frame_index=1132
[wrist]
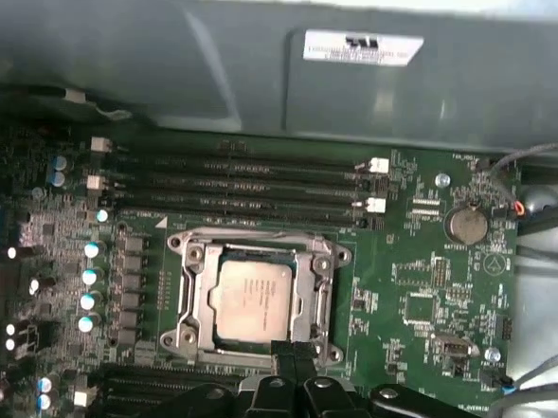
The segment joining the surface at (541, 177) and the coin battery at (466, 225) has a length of 66 millimetres.
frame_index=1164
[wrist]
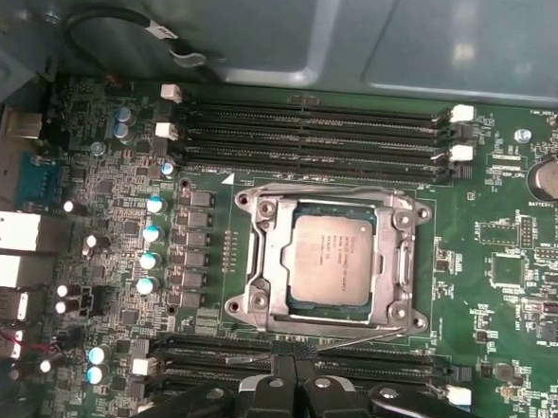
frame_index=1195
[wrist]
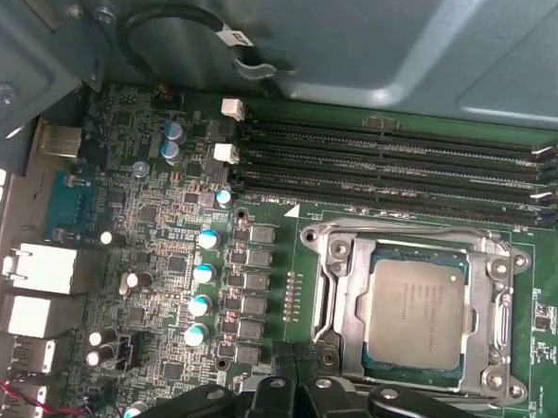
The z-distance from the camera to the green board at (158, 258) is 170 millimetres.
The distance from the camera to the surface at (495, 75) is 144 millimetres.
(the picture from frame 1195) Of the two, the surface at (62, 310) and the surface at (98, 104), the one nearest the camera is the surface at (62, 310).
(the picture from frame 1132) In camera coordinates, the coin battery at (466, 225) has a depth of 207 millimetres.
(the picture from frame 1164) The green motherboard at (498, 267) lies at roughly 197 millimetres from the camera.
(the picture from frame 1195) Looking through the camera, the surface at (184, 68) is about 165 millimetres away.
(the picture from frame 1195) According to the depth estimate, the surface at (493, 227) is 172 millimetres from the camera.
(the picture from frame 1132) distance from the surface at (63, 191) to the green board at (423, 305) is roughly 217 millimetres
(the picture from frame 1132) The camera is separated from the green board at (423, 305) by 212 millimetres.
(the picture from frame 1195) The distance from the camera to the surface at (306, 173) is 175 millimetres.
